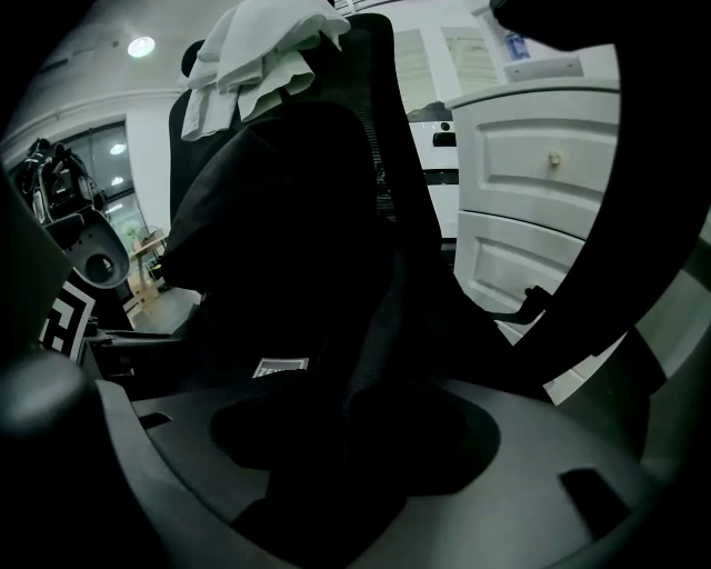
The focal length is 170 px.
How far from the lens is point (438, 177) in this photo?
860 mm

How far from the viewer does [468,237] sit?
33.6cm

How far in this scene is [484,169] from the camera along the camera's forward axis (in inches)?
9.06

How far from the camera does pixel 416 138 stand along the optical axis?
780 mm

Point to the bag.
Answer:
[279,223]

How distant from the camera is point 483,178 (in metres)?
0.241

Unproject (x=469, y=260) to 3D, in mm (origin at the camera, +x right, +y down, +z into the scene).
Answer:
(288, -70, 364)

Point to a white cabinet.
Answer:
(533, 190)

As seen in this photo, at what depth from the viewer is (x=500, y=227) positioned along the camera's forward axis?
9.96 inches

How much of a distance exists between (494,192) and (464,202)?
0.075 meters

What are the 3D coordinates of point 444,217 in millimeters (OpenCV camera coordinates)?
(609, -471, 980)

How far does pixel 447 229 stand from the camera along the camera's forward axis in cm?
101.6

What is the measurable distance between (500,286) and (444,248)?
33.24 inches

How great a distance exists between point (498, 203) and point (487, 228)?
5.6cm

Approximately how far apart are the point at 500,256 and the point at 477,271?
7.8 centimetres

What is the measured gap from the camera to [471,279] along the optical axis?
1.241ft

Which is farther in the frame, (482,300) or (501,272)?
(482,300)
